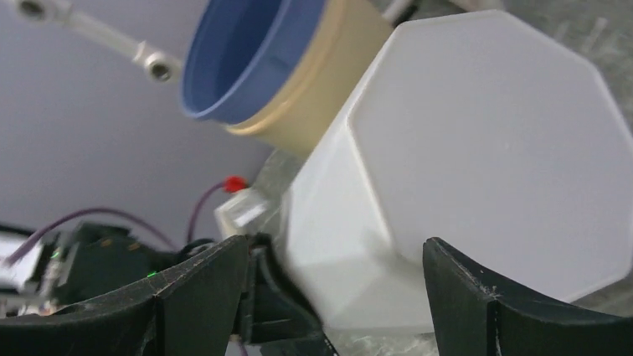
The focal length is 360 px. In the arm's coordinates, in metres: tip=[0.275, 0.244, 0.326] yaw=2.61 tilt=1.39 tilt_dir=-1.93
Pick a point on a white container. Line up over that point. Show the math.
White container: at (476, 152)
Where the gripper would land: (557, 320)
Offset right in the image: about 0.042 m, ignoring height (the point only appears left of the landing spot because of the viewpoint)
Offset up in the image: about 0.055 m
Image right, in the arm's axes = (cos(yaw), sin(yaw)) = (cos(2.61), sin(2.61)) = (-0.862, 0.507)
Image up, in the arm's axes = (-sin(yaw), cos(yaw)) = (-0.507, -0.862)
Move = offset right * image right + offset up * image up = 0.042 * (-0.862, 0.507) + 0.055 * (-0.507, -0.862) = (-0.064, -0.026) m
New position = tip + move = (0.275, 0.244) + (-0.064, -0.026) = (0.211, 0.218) m
Length of the move = sqrt((-0.064)^2 + (-0.026)^2) = 0.069 m
Lined up before moving (within 0.02 m)? 0.069 >= 0.02, so no
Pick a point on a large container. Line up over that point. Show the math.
Large container: at (275, 69)
Where the gripper would land: (557, 320)
Offset right in the image: about -0.118 m
Offset up in the image: about 0.204 m
Image right, in the arm's axes = (cos(yaw), sin(yaw)) = (cos(2.61), sin(2.61)) = (-0.862, 0.507)
Image up, in the arm's axes = (-sin(yaw), cos(yaw)) = (-0.507, -0.862)
Move = offset right * image right + offset up * image up = -0.118 * (-0.862, 0.507) + 0.204 * (-0.507, -0.862) = (-0.002, -0.236) m
New position = tip + move = (0.275, 0.244) + (-0.002, -0.236) = (0.273, 0.008) m
Length of the move = sqrt((-0.002)^2 + (-0.236)^2) = 0.236 m
Lined up before moving (within 0.02 m)? 0.236 >= 0.02, so no
